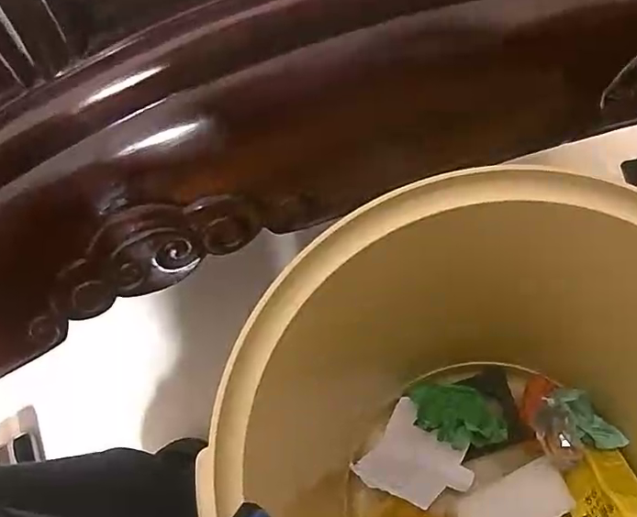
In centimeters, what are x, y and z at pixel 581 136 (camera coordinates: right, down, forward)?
(13.8, -7.1, 28.0)

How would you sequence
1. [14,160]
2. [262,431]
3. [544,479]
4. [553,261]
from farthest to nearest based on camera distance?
[544,479], [553,261], [262,431], [14,160]

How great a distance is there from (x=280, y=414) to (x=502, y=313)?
0.601ft

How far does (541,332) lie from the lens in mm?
381

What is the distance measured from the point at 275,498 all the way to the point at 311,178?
15.2 cm

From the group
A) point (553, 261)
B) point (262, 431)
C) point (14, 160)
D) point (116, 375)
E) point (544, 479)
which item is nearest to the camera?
point (14, 160)

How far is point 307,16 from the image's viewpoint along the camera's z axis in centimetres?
20.1

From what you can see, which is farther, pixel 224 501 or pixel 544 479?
pixel 544 479

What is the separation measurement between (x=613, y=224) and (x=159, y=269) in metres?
0.223

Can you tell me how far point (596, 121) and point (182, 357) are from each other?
417mm

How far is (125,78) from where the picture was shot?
19.8 centimetres

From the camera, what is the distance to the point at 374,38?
8.45 inches

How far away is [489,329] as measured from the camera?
0.395 m

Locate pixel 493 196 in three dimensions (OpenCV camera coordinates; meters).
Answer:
(0.084, -0.032, 0.268)

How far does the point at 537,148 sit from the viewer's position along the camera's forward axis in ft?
0.917

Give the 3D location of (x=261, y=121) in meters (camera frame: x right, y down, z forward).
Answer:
(-0.025, -0.056, 0.229)

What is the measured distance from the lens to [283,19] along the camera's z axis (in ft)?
0.655

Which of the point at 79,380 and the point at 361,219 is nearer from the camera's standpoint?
the point at 361,219

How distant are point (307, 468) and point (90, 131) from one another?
224mm

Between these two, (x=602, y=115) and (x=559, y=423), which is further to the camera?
(x=559, y=423)

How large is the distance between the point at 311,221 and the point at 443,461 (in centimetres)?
23.9

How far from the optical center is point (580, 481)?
364mm

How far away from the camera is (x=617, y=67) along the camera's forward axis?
0.813 feet
